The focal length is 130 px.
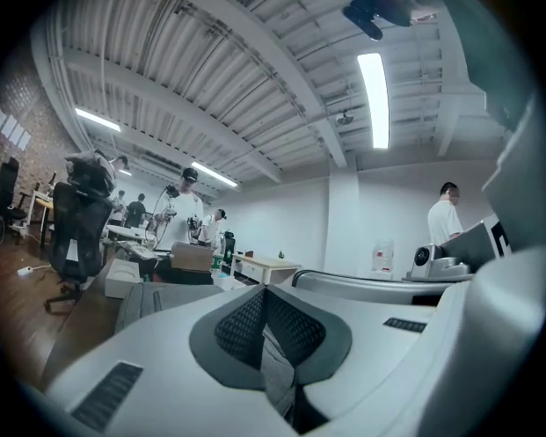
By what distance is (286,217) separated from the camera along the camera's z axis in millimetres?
3144

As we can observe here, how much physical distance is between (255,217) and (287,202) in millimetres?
1048

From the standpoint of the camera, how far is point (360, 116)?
158.1 centimetres

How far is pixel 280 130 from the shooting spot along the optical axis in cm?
215.3

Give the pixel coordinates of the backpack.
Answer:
(152,301)

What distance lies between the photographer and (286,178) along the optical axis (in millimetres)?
3396

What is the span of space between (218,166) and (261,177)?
1.320 meters

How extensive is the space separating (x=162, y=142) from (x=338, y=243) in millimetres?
4573

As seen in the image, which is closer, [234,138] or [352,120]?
[352,120]

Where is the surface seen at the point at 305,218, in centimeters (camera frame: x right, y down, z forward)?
(71.2, 0.1, 286.7)

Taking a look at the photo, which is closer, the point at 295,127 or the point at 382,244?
the point at 382,244

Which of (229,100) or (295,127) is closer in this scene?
(229,100)

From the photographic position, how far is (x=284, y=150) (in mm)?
2732

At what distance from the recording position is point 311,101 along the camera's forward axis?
4.082ft

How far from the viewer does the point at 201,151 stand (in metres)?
2.892

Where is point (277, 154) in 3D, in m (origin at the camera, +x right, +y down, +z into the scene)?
(0.109, -1.482, 2.878)

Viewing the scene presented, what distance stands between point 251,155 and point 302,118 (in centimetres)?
128.8

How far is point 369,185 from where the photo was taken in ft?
7.256
